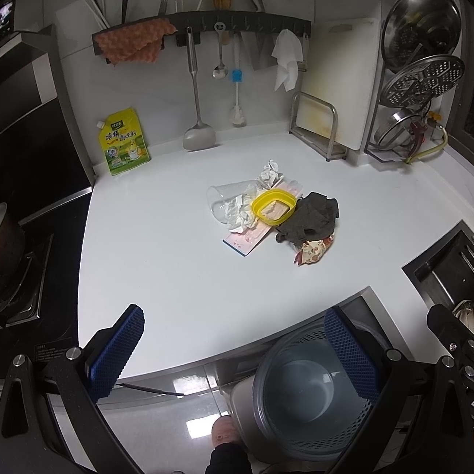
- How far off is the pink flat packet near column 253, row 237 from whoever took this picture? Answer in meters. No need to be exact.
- 0.38 meters
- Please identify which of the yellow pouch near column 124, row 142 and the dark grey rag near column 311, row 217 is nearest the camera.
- The dark grey rag
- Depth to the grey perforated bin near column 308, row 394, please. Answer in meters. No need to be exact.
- 0.48 meters
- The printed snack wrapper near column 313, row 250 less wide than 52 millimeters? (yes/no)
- Yes
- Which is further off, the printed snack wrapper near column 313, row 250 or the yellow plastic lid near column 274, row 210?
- The yellow plastic lid
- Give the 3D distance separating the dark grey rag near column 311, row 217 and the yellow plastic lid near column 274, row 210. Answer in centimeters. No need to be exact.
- 8 centimeters
